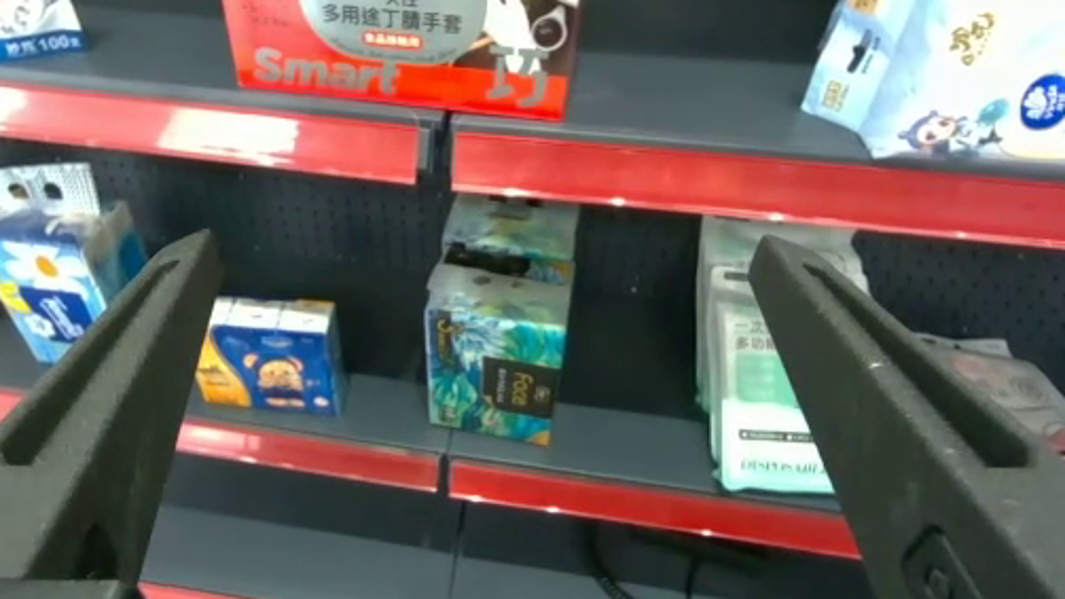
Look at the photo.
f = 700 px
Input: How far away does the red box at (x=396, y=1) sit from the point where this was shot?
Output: ~44.2 cm
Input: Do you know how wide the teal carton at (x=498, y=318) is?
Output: ~12.5 cm
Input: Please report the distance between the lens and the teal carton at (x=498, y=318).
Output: ~62.9 cm
